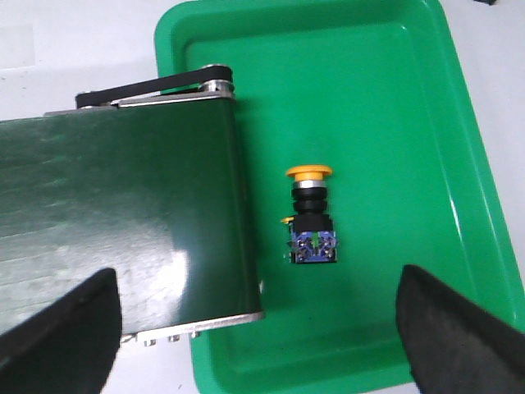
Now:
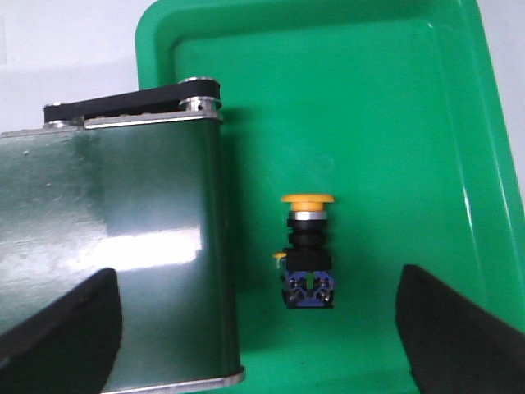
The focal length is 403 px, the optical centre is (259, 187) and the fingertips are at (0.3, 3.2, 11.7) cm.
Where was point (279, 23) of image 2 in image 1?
[277, 27]
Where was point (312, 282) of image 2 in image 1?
[316, 241]
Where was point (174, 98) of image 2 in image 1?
[193, 83]
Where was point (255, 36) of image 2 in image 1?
[256, 38]
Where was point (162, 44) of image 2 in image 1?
[177, 44]
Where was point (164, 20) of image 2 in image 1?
[179, 23]
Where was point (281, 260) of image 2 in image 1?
[289, 224]
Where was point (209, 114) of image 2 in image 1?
[225, 94]
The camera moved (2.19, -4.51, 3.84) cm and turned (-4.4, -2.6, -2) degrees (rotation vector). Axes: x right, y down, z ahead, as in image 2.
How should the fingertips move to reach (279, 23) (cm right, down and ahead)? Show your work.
Same point in image 1: (277, 27)
Lens distortion: small
Without the rotation = (277, 27) rotated by (4.4, 2.6, 2) degrees = (303, -10)
Shift in y = -10 - 23 = -33 px
Pixels from centre = -10 - 187 = -197 px
Depth = (focal length * move down - pixels from centre * move ahead) / shift = (403 * (-4.51) - (-197) * 3.84) / (-33) = (-1817.53 - (-756.48)) / (-33) = -1061.05 / (-33) = 32.2 cm
Right of the camera = (x - centre x) * depth / focal length = (279 - 259) * 32.2 / 403 = 1.6 cm
Down from the camera = (y - centre y) * depth / focal length = (23 - 187) * 32.2 / 403 = -13.1 cm
Offset = (right, down, depth) - fingertips = (1.6, -13.1, 32.2) - (0.3, 3.2, 11.7) = (1.3, -16.3, 20.5) cm
Would closing now pinch that exact spot? no
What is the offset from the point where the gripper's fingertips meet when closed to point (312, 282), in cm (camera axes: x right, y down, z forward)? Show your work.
Same point in image 1: (316, 241)
Lens distortion: small
Without the rotation = (316, 241) rotated by (4.4, 2.6, 2) degrees = (333, 212)
Shift in y = 212 - 282 = -70 px
Pixels from centre = 212 - 187 = 25 px
Depth = (focal length * move down - pixels from centre * move ahead) / shift = (403 * (-4.51) - 25 * 3.84) / (-70) = (-1817.53 - 96) / (-70) = -1913.53 / (-70) = 27.3 cm
Right of the camera = (x - centre x) * depth / focal length = (312 - 259) * 27.3 / 403 = 3.6 cm
Down from the camera = (y - centre y) * depth / focal length = (282 - 187) * 27.3 / 403 = 6.4 cm
Offset = (right, down, depth) - fingertips = (3.6, 6.4, 27.3) - (0.3, 3.2, 11.7) = (3.3, 3.2, 15.6) cm
Would closing now pinch that exact spot? no
